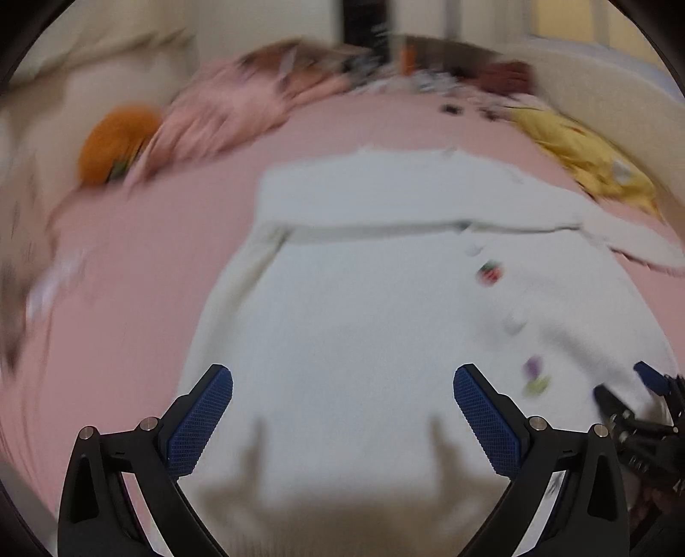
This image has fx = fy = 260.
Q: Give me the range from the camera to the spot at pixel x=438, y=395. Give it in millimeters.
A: I'd say 151mm.
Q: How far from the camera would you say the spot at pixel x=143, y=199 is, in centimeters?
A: 41.2cm.
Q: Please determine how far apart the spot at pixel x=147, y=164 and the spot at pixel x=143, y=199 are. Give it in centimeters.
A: Around 13.1cm, point to point.
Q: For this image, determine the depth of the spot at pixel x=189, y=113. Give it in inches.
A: That's 19.3in.
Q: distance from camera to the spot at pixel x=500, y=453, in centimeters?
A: Close to 6.1cm.
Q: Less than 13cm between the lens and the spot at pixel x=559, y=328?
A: No.
